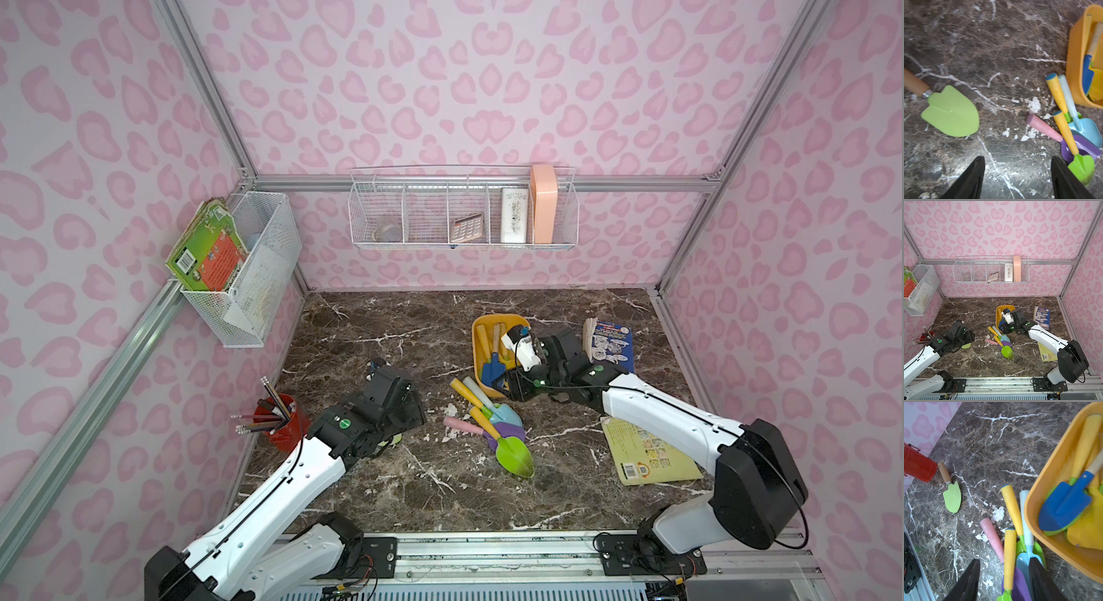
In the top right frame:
The forward offset of the purple shovel at (x=1084, y=146) from the gripper's fingertips along the gripper's axis is 139 mm.
To line up with the wood-handled shovel at (x=949, y=112), the gripper must shift left.
The separation between the fingertips and the light blue shovel at (x=1086, y=129) measures 257 mm.
